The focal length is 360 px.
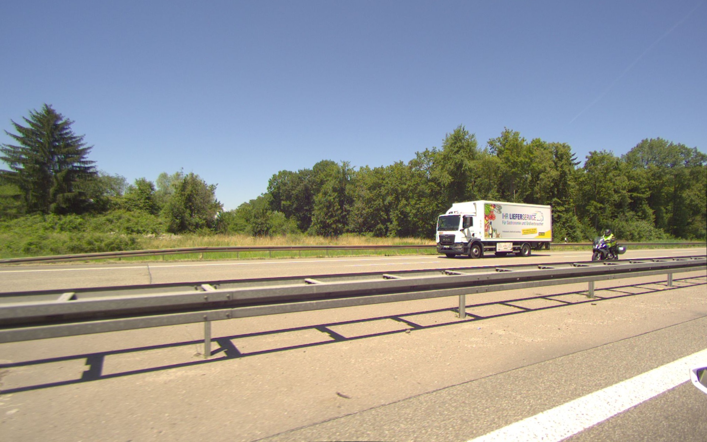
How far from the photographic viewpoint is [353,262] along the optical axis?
16413 millimetres

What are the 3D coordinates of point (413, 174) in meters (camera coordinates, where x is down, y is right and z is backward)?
(-9.31, 11.37, -71.56)

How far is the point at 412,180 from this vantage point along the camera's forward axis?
6459cm

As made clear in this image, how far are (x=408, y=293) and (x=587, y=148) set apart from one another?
86350 mm

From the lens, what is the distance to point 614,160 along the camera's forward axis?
241ft

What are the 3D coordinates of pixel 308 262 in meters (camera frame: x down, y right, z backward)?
(1.72, -2.23, -16.87)

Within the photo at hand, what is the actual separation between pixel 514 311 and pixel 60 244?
30.9 meters

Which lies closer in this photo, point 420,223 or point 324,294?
point 324,294

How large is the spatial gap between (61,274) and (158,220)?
4247 centimetres

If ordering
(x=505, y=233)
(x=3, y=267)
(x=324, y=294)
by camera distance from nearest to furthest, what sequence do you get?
(x=324, y=294), (x=3, y=267), (x=505, y=233)

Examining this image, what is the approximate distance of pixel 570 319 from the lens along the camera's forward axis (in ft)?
19.2

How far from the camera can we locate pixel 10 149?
140 feet

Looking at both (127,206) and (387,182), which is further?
(387,182)

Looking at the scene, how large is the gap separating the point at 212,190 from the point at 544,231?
53906 mm

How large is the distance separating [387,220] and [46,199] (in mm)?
54191

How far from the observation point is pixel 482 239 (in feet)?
77.0

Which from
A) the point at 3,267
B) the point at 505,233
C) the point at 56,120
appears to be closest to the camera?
the point at 3,267

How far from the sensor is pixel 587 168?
2968 inches

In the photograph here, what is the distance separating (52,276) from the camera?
439 inches

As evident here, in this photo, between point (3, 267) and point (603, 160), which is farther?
point (603, 160)

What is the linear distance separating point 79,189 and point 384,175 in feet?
167

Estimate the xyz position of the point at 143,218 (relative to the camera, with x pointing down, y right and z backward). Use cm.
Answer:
(-66, -2834, -4835)

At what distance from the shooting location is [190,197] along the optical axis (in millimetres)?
54043
